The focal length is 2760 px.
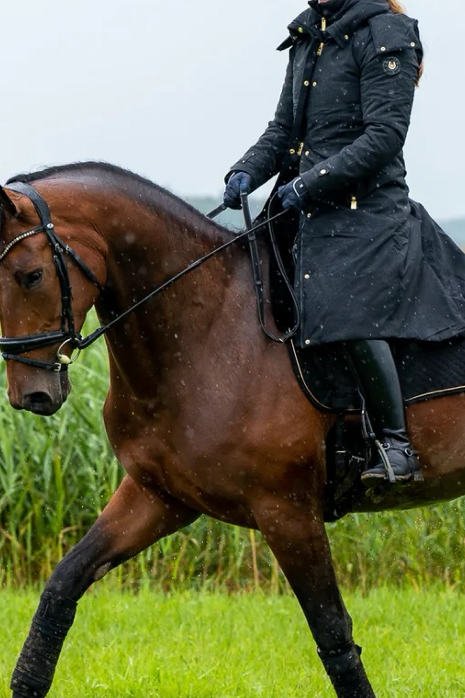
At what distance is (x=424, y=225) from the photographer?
36.7 feet

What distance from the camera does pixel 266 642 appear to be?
49.4 feet

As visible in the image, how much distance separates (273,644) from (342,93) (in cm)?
501

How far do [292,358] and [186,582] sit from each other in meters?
7.99

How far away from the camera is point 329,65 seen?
10.8 meters

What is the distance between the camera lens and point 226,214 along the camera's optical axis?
1181 cm

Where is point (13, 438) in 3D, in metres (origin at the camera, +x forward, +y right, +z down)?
(18.73, -1.48, 0.60)

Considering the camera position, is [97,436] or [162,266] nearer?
[162,266]

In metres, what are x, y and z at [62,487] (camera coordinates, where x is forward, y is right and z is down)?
(18.43, -1.13, 0.92)

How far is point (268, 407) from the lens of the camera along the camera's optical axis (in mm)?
10421

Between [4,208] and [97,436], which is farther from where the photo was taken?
[97,436]

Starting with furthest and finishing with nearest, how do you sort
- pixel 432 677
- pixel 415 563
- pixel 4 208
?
pixel 415 563, pixel 432 677, pixel 4 208

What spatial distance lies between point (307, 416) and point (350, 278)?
55 cm

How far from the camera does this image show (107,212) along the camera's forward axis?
10205 millimetres

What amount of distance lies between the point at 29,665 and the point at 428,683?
3.06m

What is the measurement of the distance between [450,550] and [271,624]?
2693 mm

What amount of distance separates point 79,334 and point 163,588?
8.71 m

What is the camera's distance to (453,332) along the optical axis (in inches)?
424

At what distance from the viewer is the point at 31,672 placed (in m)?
11.1

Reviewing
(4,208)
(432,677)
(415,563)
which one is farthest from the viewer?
(415,563)

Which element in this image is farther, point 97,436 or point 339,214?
point 97,436

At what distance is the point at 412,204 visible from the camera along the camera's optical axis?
11.2 m

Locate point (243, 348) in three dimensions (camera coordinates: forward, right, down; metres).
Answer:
(10.52, 0.04, 0.00)
